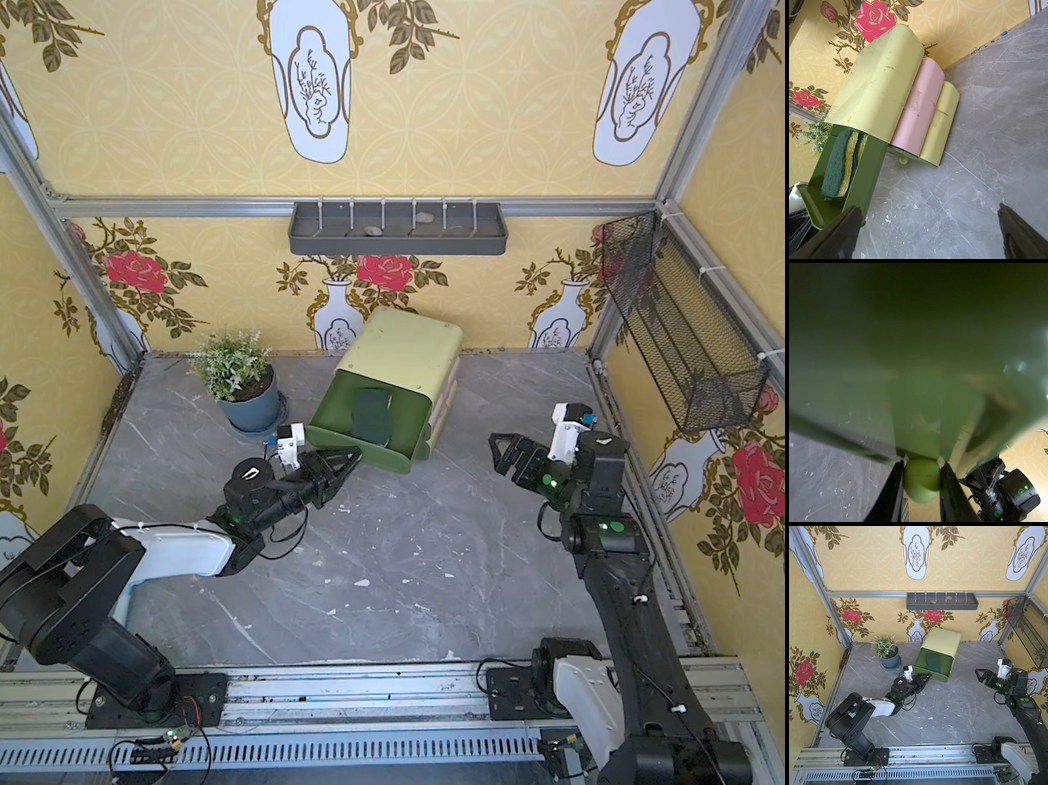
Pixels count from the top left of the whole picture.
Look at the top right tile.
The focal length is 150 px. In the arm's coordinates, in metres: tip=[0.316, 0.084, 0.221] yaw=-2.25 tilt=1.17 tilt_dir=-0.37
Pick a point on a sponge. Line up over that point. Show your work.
Sponge: at (839, 166)
Where the gripper would land: (1005, 229)
Error right in the image ≈ -0.243 m
Error up in the image ≈ 0.098 m
Image right, in the arm's axes = (cos(yaw), sin(yaw)) = (cos(-2.25), sin(-2.25)) = (-0.628, -0.778)
Image up, in the arm's axes = (-sin(yaw), cos(yaw)) = (0.778, -0.628)
Move = error right × image right + error up × image up = -0.243 × (-0.628, -0.778) + 0.098 × (0.778, -0.628) = (0.229, 0.128) m
Target = tip + move = (0.316, 0.084) + (0.229, 0.128) = (0.545, 0.212) m
Distance to move = √(0.229² + 0.128²) = 0.262 m
Lined up already (within 0.02 m)? 0.262 ≥ 0.02, so no
